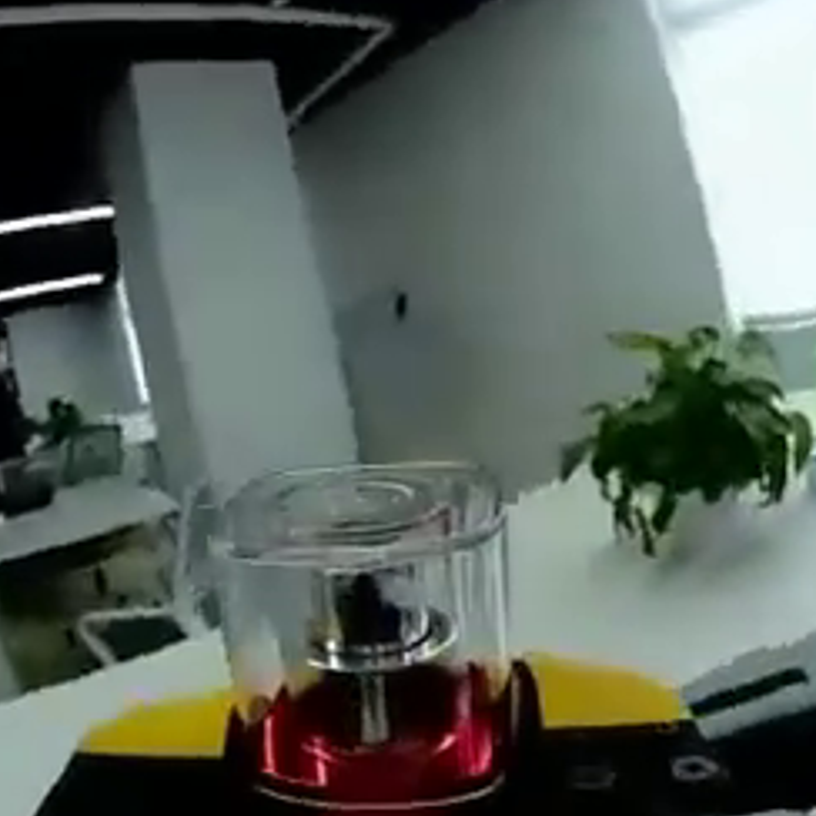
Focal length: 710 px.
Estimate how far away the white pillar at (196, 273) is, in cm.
341.7
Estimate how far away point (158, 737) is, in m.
0.085
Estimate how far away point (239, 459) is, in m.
3.068
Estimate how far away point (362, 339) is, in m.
4.282
